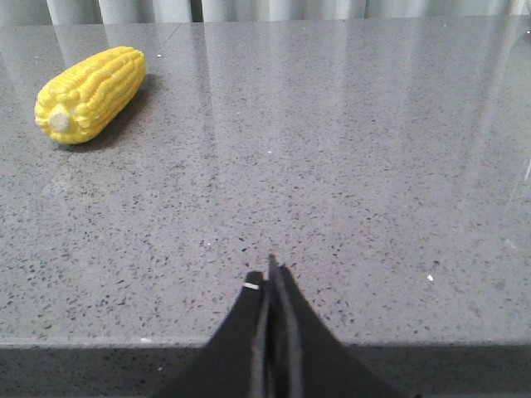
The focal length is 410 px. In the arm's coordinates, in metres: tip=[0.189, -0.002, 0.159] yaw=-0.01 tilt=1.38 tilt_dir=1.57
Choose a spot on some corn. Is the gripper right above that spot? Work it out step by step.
Corn: pixel (80, 101)
Where the gripper would land: below the image
Offset right in the image: about -0.134 m
Offset up in the image: about 0.200 m
Image right, in the arm's axes = (cos(yaw), sin(yaw)) = (cos(-0.01), sin(-0.01)) = (1.000, -0.010)
Image up, in the arm's axes = (-sin(yaw), cos(yaw)) = (0.010, 1.000)
Move = offset right * image right + offset up * image up = -0.134 * (1.000, -0.010) + 0.200 * (0.010, 1.000) = (-0.132, 0.201) m
Target = tip + move = (0.189, -0.002) + (-0.132, 0.201) = (0.057, 0.199) m
Length of the move = sqrt((-0.132)^2 + 0.201^2) = 0.240 m
Lined up (within 0.02 m)? 0.240 >= 0.02, so no
